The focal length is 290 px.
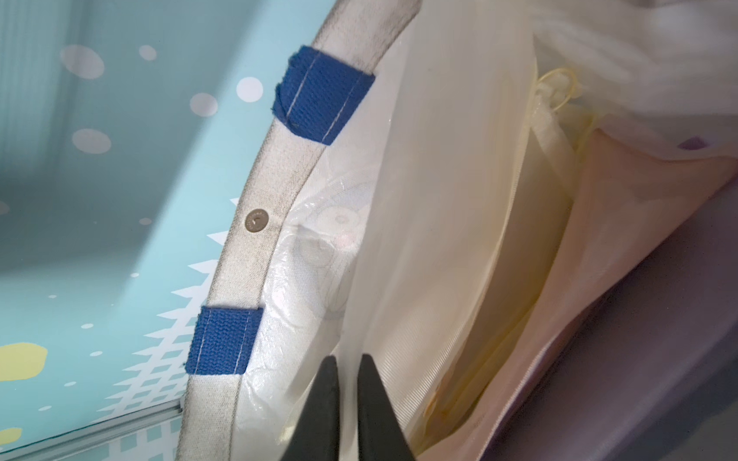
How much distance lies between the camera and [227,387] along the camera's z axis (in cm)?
17.9

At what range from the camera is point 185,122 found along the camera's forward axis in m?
0.224

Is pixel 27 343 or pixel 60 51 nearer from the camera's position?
pixel 60 51

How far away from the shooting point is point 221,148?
0.844ft

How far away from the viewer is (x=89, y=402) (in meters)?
0.529

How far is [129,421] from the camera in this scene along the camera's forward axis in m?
0.664

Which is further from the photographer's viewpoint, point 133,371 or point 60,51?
point 133,371

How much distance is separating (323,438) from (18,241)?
1.121ft

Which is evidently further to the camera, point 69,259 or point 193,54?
point 69,259

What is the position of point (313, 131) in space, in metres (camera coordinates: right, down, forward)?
(-0.028, -0.046, 0.141)

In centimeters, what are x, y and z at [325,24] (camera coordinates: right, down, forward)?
(-1.8, -7.8, 11.2)

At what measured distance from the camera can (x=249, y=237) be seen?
164 millimetres

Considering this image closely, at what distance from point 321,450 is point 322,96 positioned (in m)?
0.121

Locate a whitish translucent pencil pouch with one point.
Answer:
[427, 231]

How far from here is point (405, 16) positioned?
0.380 ft

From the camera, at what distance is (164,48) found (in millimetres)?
180

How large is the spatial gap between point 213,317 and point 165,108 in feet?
0.508

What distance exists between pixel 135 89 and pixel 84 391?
569mm
